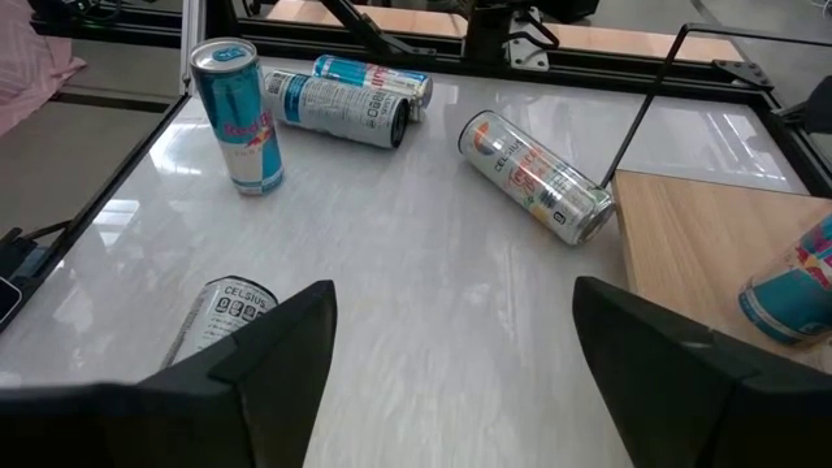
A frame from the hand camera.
- I need the approach-axis distance from the fingertips to the blue can near <787, 293>.
- About 0.141m
- For alignment with the canned beverage near <559, 195>, would you move the gripper left or right?
- Right
- sideways offset the blue can near <787, 293> vs gripper
- Right by 0.228m
- How far ahead of the fingertips, along the approach axis, is the canned beverage near <559, 195>?
- About 0.257m
